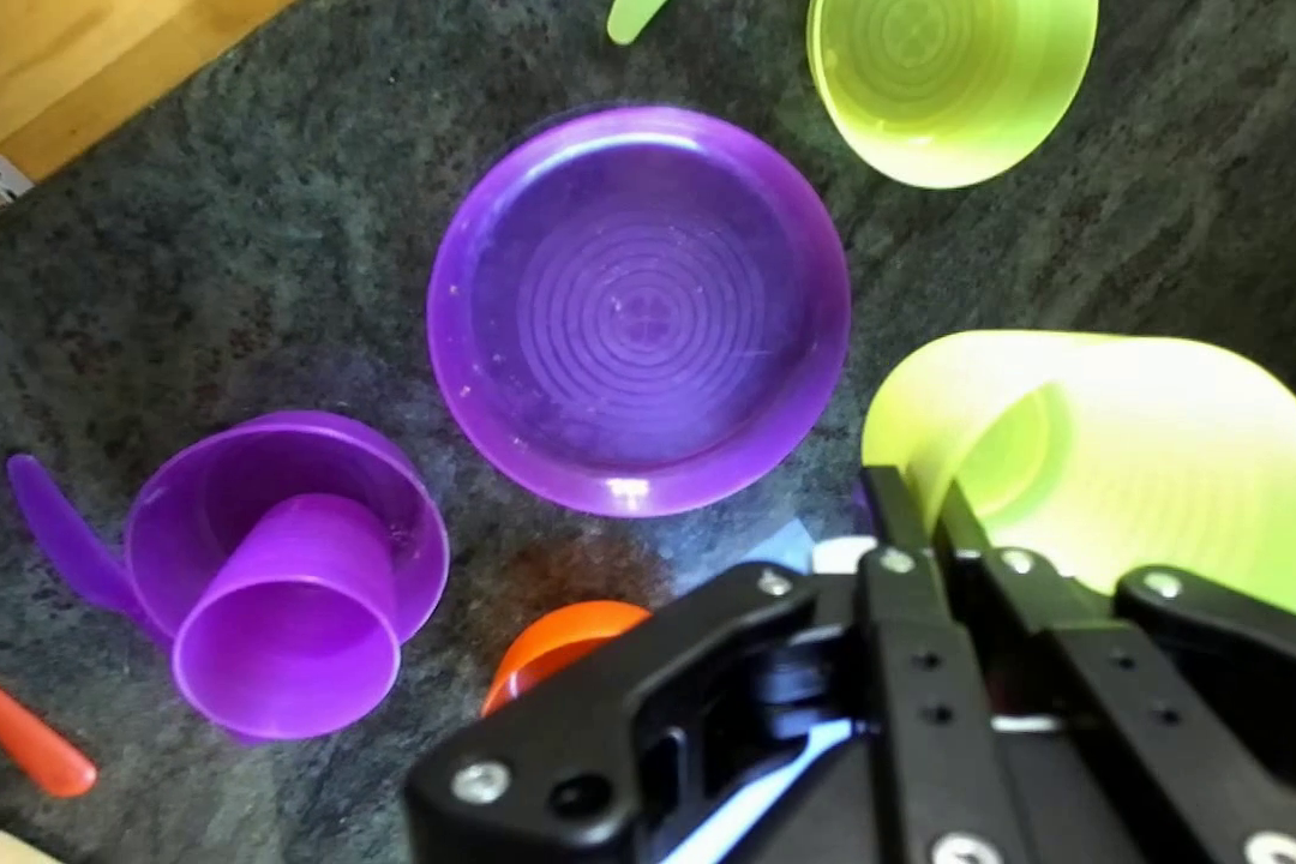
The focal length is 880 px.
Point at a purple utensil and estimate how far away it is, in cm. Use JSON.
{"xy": [70, 541], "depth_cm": 37.8}
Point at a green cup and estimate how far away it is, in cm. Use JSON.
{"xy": [1180, 468], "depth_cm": 19.0}
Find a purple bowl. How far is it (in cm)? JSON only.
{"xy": [190, 504], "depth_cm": 37.3}
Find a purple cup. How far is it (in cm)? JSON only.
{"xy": [293, 653], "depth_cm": 38.0}
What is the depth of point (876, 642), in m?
0.100
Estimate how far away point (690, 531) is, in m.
0.458
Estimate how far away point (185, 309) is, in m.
0.354
